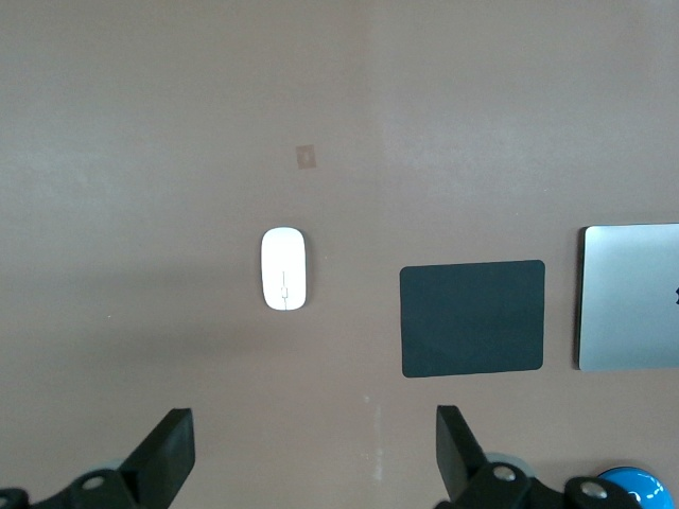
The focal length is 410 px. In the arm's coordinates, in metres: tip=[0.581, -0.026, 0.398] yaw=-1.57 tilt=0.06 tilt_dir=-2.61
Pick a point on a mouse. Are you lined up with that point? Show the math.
Mouse: pixel (283, 253)
Going straight down, the gripper lands at: (326, 263)
Error right in the image ≈ -0.055 m
Error up in the image ≈ 0.016 m
Image right, in the arm's axes = (cos(yaw), sin(yaw)) = (cos(-1.57), sin(-1.57)) = (0.001, -1.000)
Image up, in the arm's axes = (-sin(yaw), cos(yaw)) = (1.000, 0.001)
Move = error right × image right + error up × image up = -0.055 × (0.001, -1.000) + 0.016 × (1.000, 0.001) = (0.016, 0.055) m
Target = tip + move = (0.581, -0.026) + (0.016, 0.055) = (0.597, 0.029) m
Distance to move = √(0.016² + 0.055²) = 0.057 m
Lined up (within 0.02 m)? 0.057 ≥ 0.02, so no
